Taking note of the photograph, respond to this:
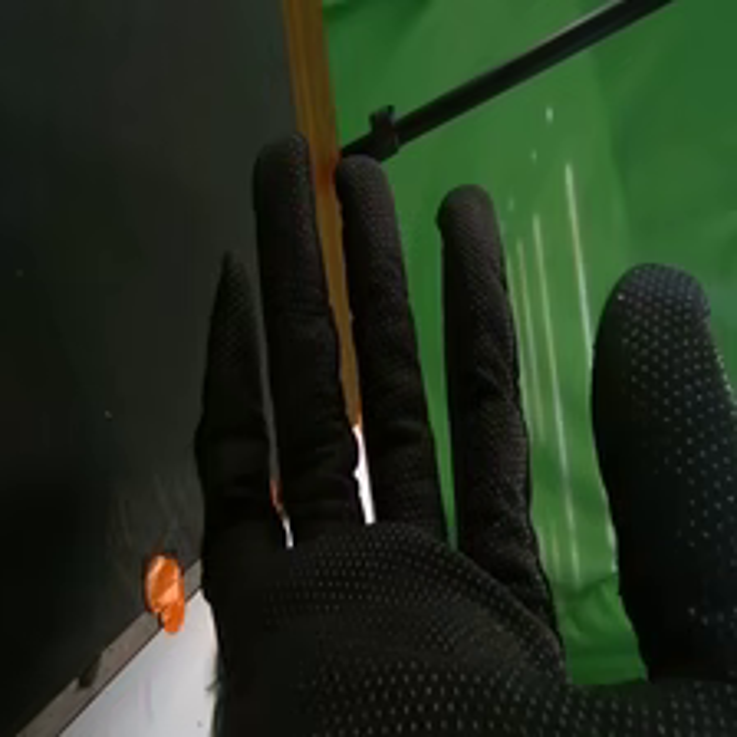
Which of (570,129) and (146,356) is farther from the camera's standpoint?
(570,129)

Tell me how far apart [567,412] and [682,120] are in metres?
0.576

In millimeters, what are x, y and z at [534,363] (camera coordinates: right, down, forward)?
(539, -4, 1231)

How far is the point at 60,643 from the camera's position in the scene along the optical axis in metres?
0.117

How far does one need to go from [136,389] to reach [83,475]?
0.029 metres

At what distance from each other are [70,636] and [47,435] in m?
0.038

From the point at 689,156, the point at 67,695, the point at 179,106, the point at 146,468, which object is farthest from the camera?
the point at 689,156

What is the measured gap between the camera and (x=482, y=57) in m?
1.226

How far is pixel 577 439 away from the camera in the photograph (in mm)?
1206

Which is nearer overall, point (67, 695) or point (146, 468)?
point (67, 695)

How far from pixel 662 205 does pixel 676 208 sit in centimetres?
3.5

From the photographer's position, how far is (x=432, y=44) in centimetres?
125.7

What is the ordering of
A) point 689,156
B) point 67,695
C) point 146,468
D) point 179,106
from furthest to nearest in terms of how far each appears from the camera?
1. point 689,156
2. point 179,106
3. point 146,468
4. point 67,695

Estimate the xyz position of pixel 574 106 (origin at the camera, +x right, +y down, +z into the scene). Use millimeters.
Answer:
(633, -457, 1156)

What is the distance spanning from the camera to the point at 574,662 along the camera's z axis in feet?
3.963

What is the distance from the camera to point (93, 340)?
0.140 m

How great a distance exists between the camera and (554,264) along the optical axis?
1189 millimetres

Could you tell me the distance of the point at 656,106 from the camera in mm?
1096

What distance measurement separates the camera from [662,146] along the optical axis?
1093mm

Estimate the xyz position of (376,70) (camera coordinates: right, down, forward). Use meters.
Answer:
(0.016, -0.576, 1.286)

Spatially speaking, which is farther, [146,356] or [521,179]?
[521,179]

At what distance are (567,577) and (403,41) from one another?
1.156 meters

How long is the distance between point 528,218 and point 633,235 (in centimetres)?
30.3
